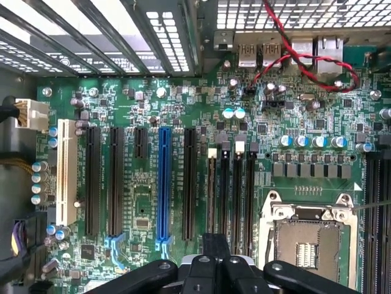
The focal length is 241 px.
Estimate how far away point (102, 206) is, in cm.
20.5
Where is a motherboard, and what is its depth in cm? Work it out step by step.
Position in the image: (184, 184)
Endpoints: (36, 171), (366, 168)
Size in the image = sqrt((366 - 36)^2 + (171 - 168)^2) = 330 px
Physical size ≈ 27.0 cm
Distance from the camera = focal length * physical size / size in the image = 241 * 27.0 / 330 = 19.7 cm
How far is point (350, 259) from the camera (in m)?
0.190
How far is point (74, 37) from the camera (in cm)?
13.3
